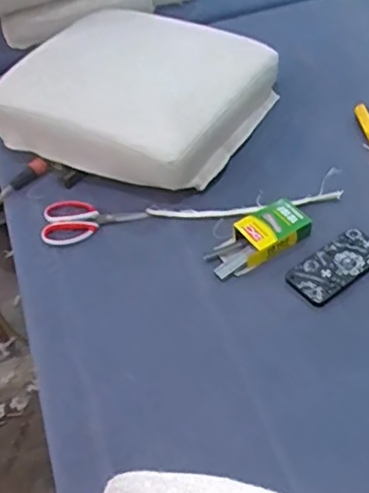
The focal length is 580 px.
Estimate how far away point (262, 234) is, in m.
0.958
